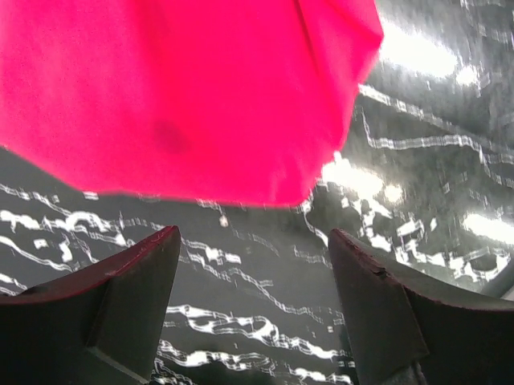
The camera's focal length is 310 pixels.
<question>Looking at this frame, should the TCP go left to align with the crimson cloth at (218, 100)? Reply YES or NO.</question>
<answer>YES</answer>
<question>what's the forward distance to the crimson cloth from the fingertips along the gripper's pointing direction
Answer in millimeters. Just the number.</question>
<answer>70</answer>
